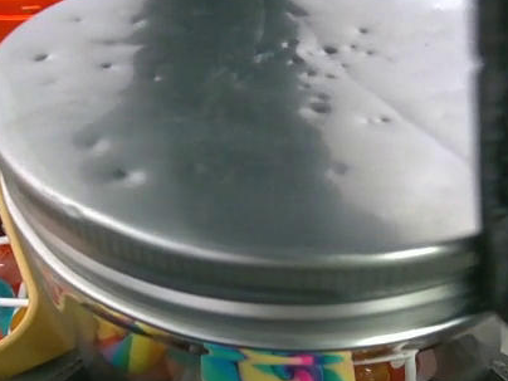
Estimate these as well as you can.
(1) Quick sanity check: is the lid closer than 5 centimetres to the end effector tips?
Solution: No
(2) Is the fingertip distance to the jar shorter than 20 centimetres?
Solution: Yes
